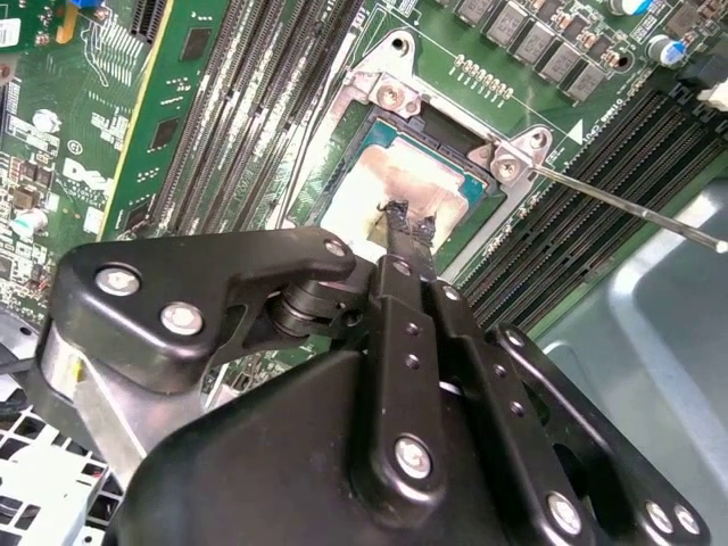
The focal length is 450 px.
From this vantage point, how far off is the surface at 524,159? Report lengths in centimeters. 15.1
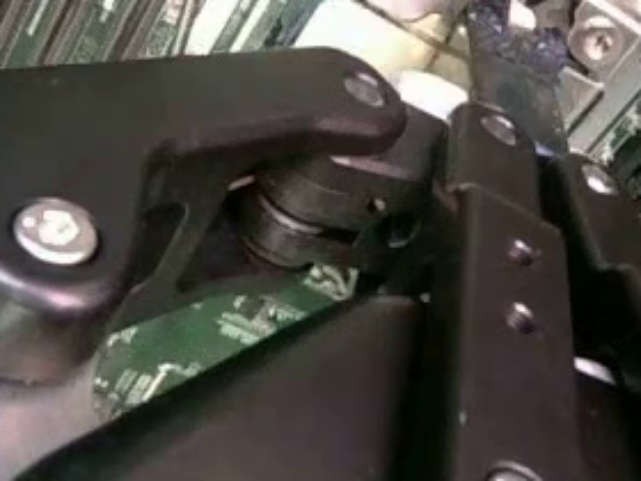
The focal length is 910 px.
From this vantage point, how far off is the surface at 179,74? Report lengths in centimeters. 9.8
